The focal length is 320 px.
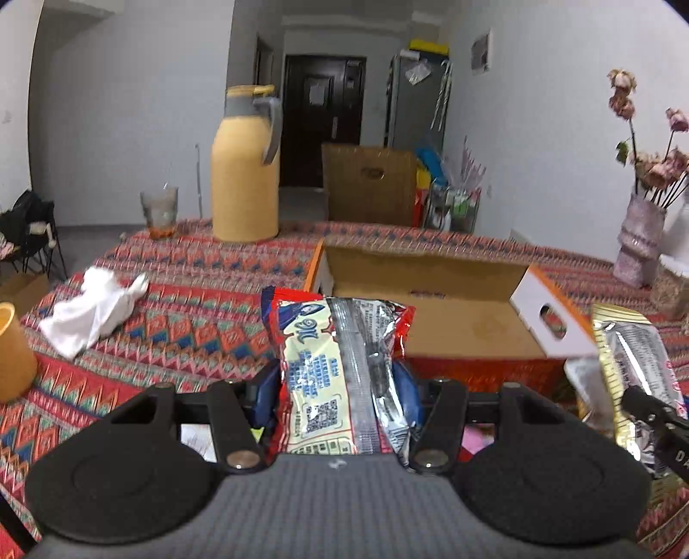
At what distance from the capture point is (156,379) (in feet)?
0.899

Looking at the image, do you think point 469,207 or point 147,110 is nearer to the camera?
point 469,207

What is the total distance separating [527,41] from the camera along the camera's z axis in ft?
3.700

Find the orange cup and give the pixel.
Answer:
(13, 356)

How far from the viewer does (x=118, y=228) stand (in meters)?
2.700

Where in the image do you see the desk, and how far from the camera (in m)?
(193, 279), 0.463 m

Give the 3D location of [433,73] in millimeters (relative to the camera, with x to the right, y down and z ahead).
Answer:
(894, -2022, 2452)

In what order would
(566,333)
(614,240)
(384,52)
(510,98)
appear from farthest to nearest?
(384,52), (510,98), (614,240), (566,333)

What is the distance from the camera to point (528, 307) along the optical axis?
412mm

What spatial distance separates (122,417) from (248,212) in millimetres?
555

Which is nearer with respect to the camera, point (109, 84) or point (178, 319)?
point (178, 319)

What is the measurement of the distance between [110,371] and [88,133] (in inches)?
134.30

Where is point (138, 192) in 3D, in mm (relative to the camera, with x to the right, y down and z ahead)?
(-1917, -911, 2559)

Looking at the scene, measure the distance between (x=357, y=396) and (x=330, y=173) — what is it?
1135 millimetres

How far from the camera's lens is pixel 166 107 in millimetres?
2205

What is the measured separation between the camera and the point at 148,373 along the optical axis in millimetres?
280

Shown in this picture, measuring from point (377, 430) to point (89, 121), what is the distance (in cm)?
364.8

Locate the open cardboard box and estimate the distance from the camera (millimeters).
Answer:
(452, 309), 434 millimeters

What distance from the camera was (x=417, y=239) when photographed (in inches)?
26.65

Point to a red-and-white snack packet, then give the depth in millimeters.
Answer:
[331,365], 131 millimeters

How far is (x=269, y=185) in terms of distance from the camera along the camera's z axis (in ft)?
1.919
